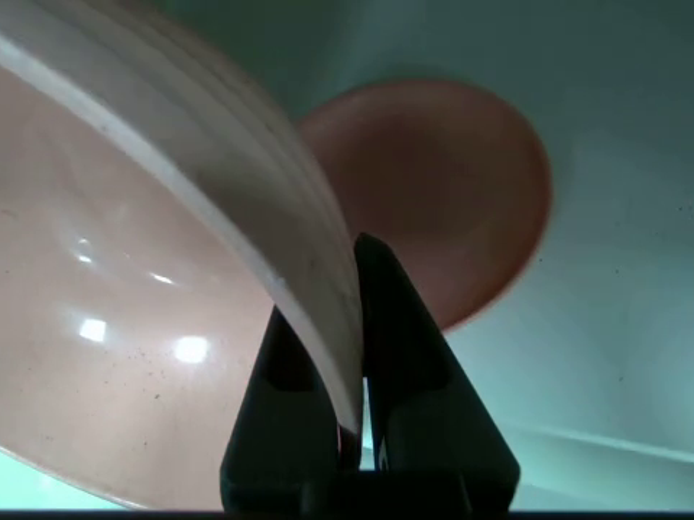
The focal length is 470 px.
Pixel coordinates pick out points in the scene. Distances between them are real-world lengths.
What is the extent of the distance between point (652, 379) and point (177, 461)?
0.539ft

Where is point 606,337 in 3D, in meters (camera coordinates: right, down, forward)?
(0.096, 0.029, 0.182)

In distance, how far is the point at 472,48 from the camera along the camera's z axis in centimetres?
26.0

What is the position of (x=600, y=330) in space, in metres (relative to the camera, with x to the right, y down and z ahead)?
(0.095, 0.027, 0.184)

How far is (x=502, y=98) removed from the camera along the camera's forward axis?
0.228 meters

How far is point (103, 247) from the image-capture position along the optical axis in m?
0.148

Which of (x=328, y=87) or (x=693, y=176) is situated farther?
(x=328, y=87)

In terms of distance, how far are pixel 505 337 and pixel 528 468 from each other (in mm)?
49

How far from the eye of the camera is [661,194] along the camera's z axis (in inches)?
7.75

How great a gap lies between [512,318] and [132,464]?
150mm

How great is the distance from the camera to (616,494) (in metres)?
0.170

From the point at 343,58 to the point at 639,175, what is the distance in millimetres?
176

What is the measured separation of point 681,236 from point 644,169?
0.106 feet

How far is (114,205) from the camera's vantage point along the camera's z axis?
0.138 m

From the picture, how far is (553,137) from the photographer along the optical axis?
0.728 ft

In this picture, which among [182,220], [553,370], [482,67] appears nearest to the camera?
[182,220]

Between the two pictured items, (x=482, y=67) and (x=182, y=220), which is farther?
(x=482, y=67)

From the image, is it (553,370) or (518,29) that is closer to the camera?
(553,370)

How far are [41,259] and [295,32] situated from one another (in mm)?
241

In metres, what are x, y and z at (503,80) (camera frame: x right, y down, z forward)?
(0.079, -0.091, 0.244)

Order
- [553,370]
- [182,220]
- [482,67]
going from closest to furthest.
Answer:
[182,220]
[553,370]
[482,67]

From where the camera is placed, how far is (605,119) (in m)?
0.218

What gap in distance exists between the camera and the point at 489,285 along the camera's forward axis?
0.205 m
